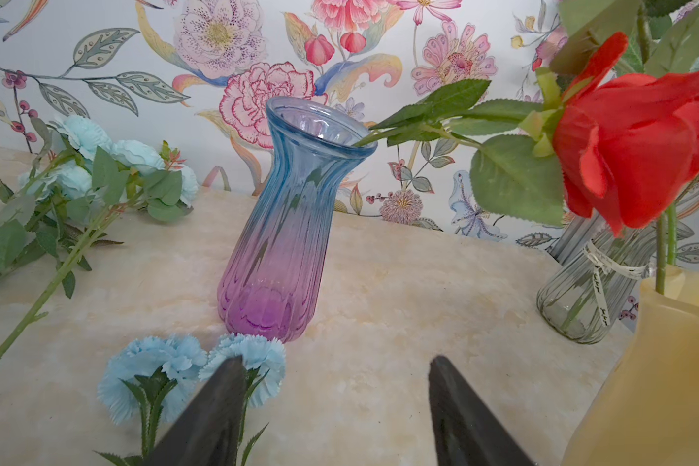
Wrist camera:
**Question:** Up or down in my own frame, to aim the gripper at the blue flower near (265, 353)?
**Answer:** Down.

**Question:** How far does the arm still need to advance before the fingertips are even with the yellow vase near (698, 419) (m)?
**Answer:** Roughly 0.046 meters.

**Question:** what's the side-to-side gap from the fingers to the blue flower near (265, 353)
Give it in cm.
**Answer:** 6.0 centimeters to the left.

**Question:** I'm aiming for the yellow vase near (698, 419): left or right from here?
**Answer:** Right.

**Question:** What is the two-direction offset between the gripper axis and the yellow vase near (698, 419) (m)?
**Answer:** 0.199 meters to the right / 0.100 meters down.

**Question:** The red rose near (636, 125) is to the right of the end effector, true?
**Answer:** Yes.

